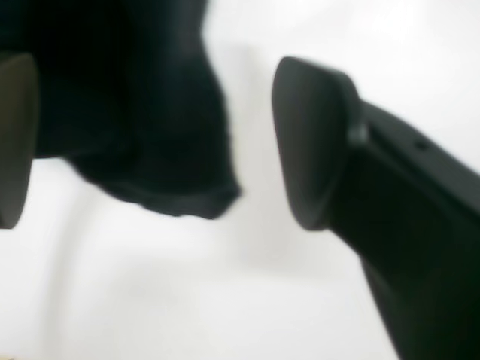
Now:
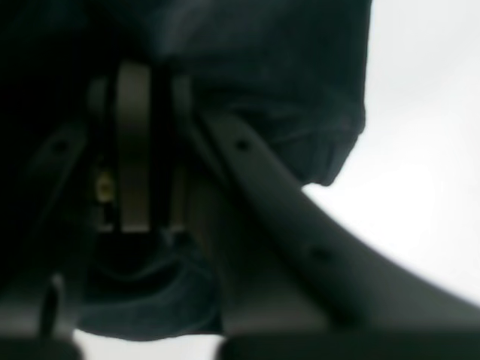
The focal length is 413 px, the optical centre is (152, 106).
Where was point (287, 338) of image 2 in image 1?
on the gripper
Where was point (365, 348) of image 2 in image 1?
on the gripper
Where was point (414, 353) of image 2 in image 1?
on the gripper
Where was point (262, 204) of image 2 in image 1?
on the gripper
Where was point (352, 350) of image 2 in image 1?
on the gripper
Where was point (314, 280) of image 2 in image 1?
on the gripper
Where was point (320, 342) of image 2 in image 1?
on the gripper
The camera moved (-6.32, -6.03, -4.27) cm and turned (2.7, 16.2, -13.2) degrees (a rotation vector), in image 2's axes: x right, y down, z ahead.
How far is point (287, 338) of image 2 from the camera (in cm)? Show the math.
In image 1: it moves with the camera, so can't triangulate
Depth: about 3.9 cm
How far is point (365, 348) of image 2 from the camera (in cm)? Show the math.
In image 1: it moves with the camera, so can't triangulate
Depth: about 3.9 cm
